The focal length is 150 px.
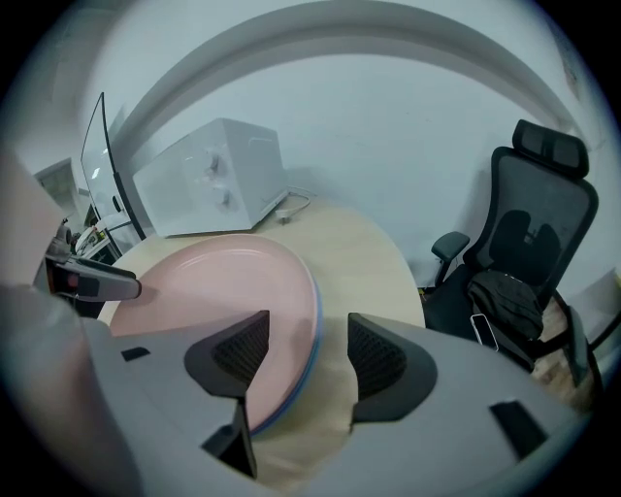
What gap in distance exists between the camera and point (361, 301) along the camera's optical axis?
0.160 metres

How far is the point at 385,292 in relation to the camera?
0.163 m

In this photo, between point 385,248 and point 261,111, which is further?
point 261,111

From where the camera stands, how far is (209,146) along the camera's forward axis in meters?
0.227

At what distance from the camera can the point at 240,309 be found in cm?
13.2

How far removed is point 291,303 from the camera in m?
0.124

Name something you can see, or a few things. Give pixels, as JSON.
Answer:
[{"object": "blue plate", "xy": [310, 350]}]

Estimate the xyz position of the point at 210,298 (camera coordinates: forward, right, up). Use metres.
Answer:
(0.139, -0.106, -0.061)

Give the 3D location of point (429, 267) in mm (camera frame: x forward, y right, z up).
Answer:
(730, 742, -147)

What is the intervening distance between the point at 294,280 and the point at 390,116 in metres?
0.695

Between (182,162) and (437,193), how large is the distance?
3.065ft

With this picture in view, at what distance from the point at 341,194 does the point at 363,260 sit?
1.581 ft

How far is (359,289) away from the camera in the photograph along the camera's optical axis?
17.4cm

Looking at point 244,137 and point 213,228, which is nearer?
point 244,137

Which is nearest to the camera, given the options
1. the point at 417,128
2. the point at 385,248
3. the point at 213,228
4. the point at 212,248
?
the point at 212,248

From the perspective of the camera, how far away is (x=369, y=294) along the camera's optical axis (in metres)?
0.166

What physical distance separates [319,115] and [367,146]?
226mm

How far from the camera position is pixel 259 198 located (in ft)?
1.151
